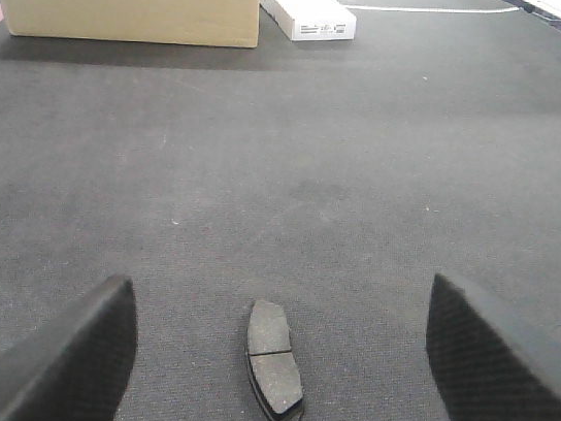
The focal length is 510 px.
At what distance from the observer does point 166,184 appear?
1.886 ft

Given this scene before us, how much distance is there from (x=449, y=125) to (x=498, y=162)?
0.109 meters

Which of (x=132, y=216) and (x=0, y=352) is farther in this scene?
(x=132, y=216)

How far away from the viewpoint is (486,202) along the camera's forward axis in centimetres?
58.9

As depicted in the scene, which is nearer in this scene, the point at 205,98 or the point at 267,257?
the point at 267,257

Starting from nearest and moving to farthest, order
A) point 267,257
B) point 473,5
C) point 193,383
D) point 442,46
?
point 193,383 < point 267,257 < point 442,46 < point 473,5

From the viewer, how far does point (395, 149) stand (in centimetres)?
68.0

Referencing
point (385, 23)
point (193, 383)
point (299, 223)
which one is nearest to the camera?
point (193, 383)

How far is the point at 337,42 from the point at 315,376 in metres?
0.800

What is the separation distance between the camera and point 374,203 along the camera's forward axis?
1.876ft

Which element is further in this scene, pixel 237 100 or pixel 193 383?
pixel 237 100

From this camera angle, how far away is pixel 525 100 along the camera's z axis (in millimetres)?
849

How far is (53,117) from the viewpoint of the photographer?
2.245 ft

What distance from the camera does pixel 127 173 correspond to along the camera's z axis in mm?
585

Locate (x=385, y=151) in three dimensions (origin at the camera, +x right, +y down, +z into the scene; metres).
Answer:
(0.139, -0.079, 0.672)

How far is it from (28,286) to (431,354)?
15.89 inches

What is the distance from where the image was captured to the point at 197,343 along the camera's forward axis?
40.4 centimetres

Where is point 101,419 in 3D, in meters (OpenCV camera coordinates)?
(-0.034, 0.040, 0.101)

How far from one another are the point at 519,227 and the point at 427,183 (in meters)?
0.114

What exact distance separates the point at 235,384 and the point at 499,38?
1043 millimetres

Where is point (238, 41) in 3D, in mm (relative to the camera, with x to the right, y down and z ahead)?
(-79, -320, 950)

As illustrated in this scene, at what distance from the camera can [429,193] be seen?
23.44 inches

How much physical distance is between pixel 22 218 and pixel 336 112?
44.9 centimetres
